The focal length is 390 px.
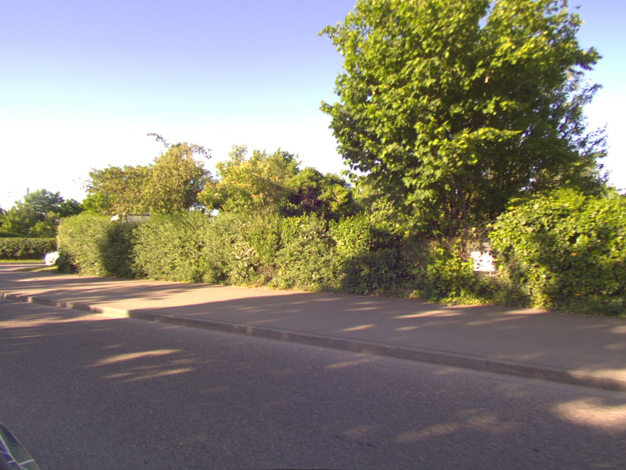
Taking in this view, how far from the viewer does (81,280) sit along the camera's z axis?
40.4 feet

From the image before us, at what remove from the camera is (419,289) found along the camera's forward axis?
8.44 metres

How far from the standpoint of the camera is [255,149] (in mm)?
11316

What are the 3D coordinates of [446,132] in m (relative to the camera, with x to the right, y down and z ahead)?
(2.25, -1.69, 6.67)

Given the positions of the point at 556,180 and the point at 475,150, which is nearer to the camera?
the point at 475,150

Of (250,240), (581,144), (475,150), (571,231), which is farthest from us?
(250,240)

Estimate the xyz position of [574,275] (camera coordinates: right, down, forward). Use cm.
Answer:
(459, 69, 697)

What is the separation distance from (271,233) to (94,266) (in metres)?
8.89

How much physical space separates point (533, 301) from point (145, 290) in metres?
8.70

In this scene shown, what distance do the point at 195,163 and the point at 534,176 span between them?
29.9 feet

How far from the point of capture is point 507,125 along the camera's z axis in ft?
22.5

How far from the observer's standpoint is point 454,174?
745 cm

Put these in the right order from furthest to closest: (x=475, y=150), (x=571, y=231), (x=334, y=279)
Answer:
(x=334, y=279), (x=571, y=231), (x=475, y=150)

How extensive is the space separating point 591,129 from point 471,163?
5360mm

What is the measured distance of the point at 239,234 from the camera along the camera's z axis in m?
11.1

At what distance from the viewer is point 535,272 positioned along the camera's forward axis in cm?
726

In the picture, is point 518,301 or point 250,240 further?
point 250,240

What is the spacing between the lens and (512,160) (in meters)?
9.31

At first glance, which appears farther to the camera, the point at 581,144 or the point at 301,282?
the point at 301,282

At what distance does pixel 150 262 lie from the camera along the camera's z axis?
13.1 metres

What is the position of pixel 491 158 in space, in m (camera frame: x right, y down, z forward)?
(3.73, -1.56, 8.24)

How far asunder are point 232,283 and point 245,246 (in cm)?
110

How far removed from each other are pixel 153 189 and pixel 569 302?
11295mm
